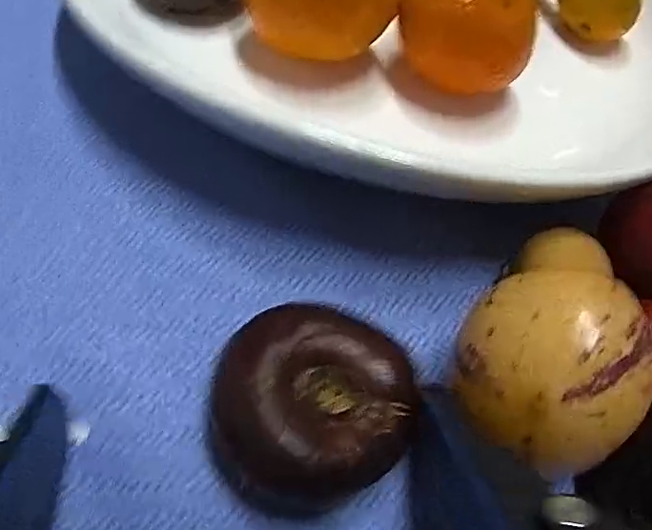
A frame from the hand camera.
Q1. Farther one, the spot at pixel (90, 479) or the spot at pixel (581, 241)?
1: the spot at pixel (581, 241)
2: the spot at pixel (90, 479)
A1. 1

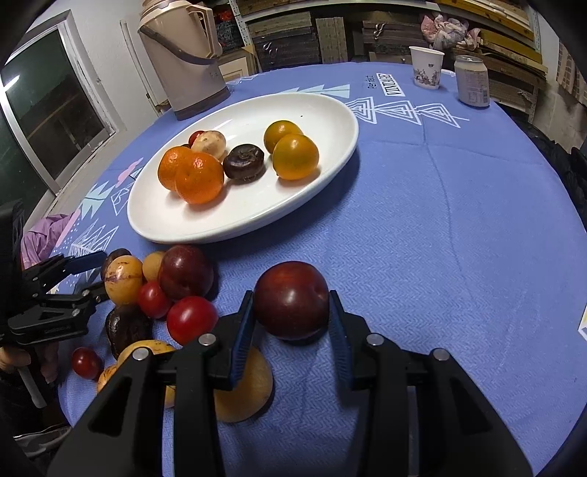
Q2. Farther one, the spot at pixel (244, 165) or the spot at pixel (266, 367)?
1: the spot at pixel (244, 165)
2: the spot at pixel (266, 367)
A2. 1

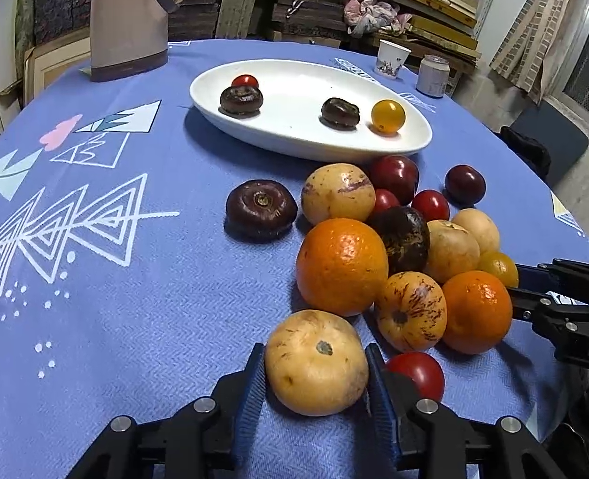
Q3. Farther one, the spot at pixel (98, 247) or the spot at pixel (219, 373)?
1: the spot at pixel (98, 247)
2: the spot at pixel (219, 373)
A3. 1

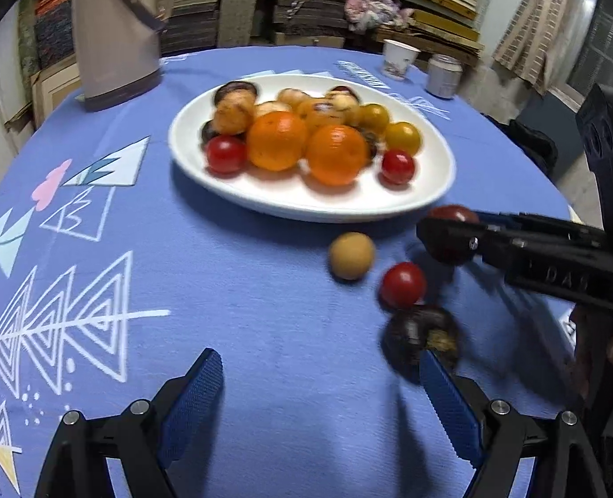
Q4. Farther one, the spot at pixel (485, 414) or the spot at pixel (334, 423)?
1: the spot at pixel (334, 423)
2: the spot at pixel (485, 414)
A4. 1

